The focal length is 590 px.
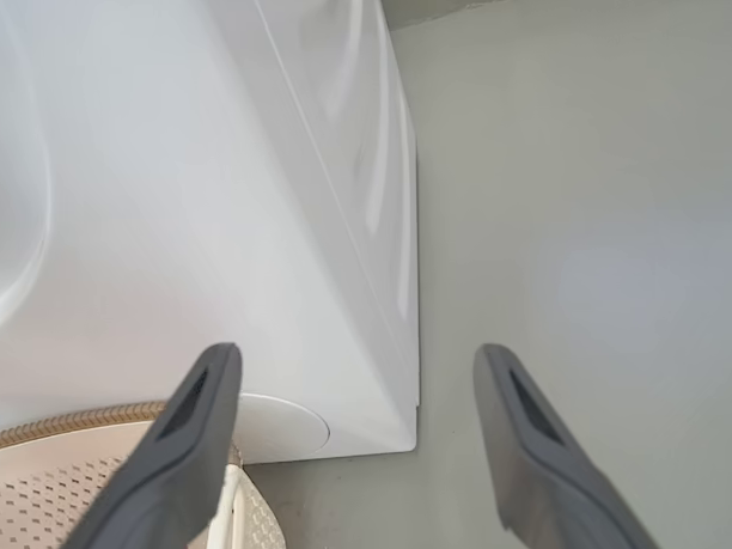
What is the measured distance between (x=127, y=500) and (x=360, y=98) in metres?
0.40

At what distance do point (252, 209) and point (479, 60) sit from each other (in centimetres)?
64.7

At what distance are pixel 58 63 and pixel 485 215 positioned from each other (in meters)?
0.47

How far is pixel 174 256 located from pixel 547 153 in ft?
1.57

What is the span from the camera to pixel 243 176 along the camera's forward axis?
256 millimetres

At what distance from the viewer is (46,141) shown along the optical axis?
0.811 ft

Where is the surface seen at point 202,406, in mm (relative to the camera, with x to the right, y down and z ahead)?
(-24, 19, 85)

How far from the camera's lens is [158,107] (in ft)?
0.76

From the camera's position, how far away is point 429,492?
434 mm

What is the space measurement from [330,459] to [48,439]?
214 millimetres

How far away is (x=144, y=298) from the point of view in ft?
1.05

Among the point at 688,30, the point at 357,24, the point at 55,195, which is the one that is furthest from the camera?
the point at 688,30

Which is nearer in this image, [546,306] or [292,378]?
[292,378]

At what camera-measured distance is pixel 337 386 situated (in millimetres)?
381

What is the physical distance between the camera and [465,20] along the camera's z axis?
0.91 metres

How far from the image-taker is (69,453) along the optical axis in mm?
425

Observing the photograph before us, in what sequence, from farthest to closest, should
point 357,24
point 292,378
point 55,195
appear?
point 357,24 → point 292,378 → point 55,195

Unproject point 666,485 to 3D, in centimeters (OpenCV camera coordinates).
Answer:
(19.7, 13.8, 39.2)

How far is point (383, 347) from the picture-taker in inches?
15.42

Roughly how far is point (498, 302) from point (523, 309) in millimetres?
24

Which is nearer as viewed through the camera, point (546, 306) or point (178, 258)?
point (178, 258)

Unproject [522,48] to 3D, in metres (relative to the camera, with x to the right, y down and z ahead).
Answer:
(0.213, -0.309, 0.807)

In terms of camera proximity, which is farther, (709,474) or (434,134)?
(434,134)
